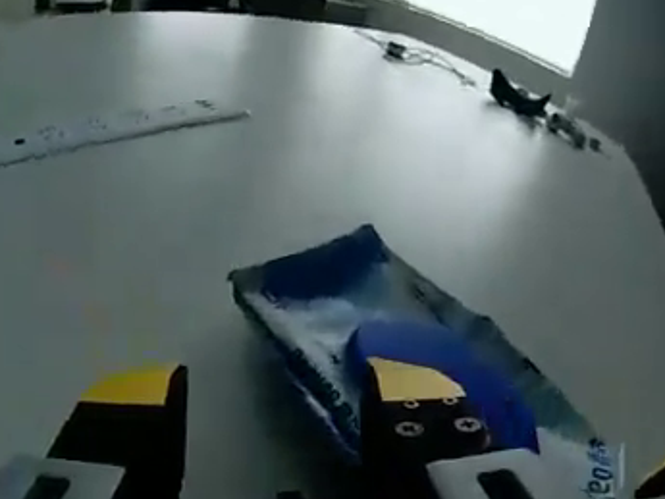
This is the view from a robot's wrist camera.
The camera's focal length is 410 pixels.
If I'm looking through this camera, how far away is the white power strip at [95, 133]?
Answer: 27.9 centimetres
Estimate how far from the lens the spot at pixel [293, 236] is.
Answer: 26.0 centimetres
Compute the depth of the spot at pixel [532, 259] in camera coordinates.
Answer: 33.8 centimetres
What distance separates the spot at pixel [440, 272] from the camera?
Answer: 27.8 centimetres
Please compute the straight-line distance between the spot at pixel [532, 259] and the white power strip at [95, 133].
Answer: 39.1 centimetres
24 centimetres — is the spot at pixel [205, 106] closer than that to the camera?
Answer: no
